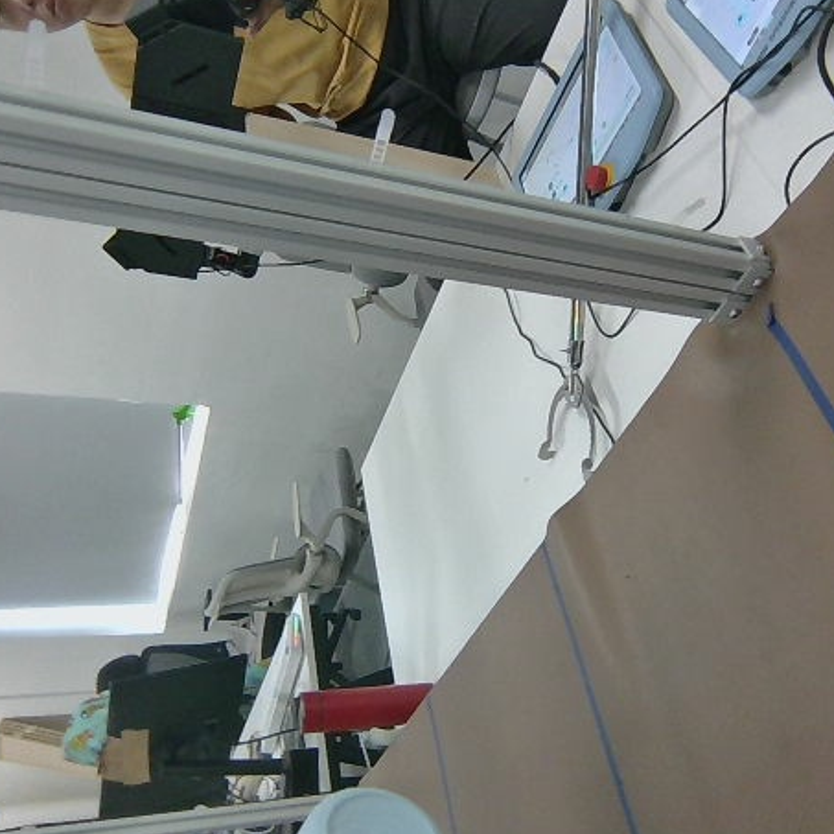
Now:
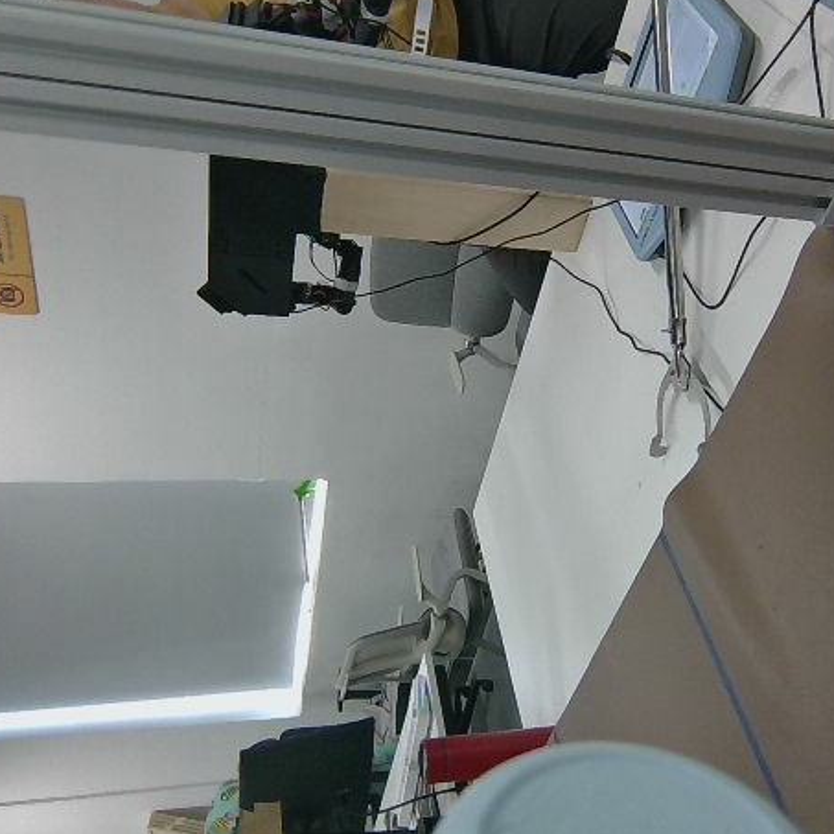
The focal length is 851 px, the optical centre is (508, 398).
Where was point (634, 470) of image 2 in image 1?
[522, 466]
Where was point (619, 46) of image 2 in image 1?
[548, 61]
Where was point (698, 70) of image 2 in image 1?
[620, 115]
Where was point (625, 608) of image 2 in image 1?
[503, 602]
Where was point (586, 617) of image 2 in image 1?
[464, 590]
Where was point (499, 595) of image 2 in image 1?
[381, 550]
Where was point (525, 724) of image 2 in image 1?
[397, 677]
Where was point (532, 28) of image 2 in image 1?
[465, 14]
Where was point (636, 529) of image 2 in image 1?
[518, 520]
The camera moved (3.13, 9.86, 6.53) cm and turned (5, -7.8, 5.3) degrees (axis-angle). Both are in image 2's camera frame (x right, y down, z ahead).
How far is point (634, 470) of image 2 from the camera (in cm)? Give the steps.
Match in image 1: (522, 466)
Lens distortion: small
Without the rotation = (522, 466) rotated by (-5, 7.8, -5.3) degrees = (649, 536)
Shift in y = 536 − 470 = 66 px
Pixels from centre = 536 − 398 = 138 px
Depth = (focal length × move down − pixels from centre × move ahead) ÷ shift = (851 × 9.86 − 138 × 6.53) ÷ 66 = (8390.86 − 901.14) ÷ 66 = 7489.72 ÷ 66 = 113.5 cm
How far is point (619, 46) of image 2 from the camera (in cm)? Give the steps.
Match in image 1: (548, 61)
Lens distortion: small
Without the rotation = (548, 61) rotated by (-5, 7.8, -5.3) degrees = (635, 133)
Shift in y = 133 − 46 = 87 px
Pixels from centre = 133 − 398 = -265 px
Depth = (focal length × move down − pixels from centre × move ahead) ÷ shift = (851 × 9.86 − (-265) × 6.53) ÷ 87 = (8390.86 − (-1730.45)) ÷ 87 = 10121.31 ÷ 87 = 116.3 cm
